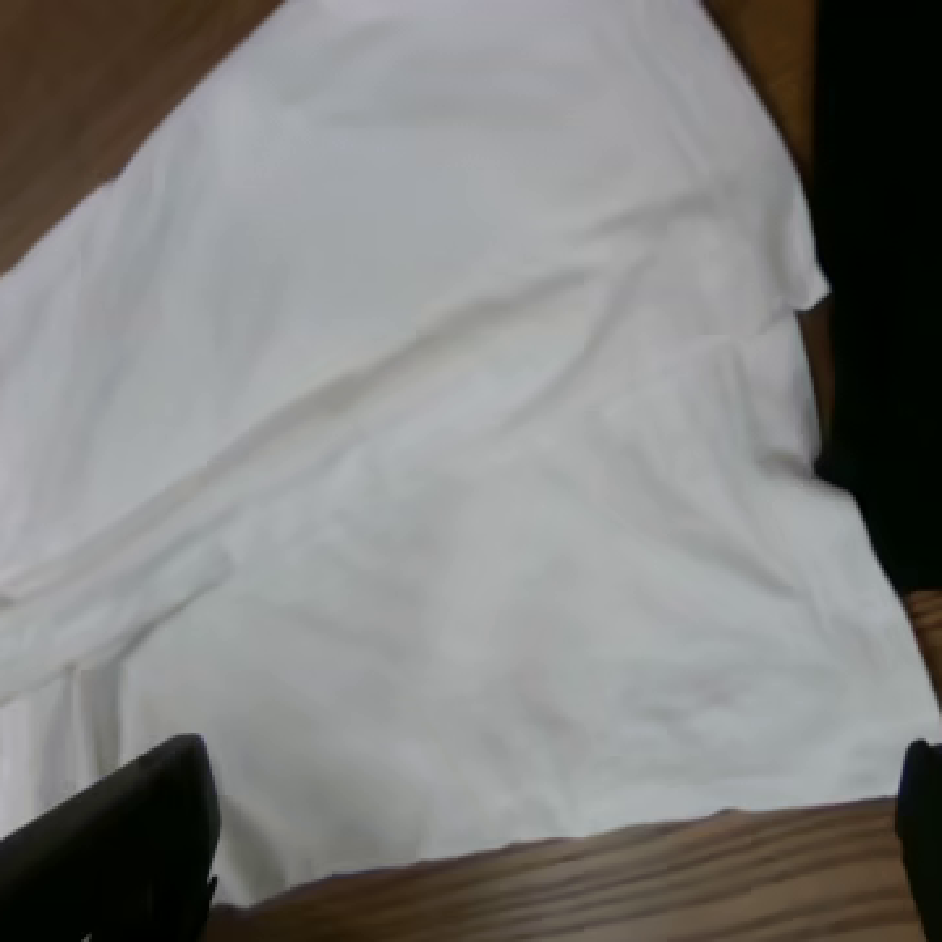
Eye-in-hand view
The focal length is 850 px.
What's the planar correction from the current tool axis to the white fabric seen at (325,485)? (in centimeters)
9.9 cm left / 7.2 cm down

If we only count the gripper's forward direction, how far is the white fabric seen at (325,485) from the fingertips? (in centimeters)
About 22.6 cm

